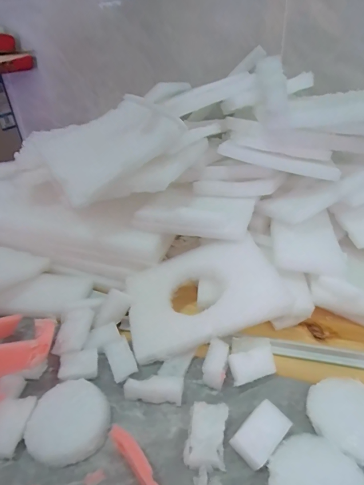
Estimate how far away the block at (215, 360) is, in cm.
36.7
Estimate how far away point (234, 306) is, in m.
0.423
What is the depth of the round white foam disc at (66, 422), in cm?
32.6
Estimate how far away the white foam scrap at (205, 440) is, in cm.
31.1
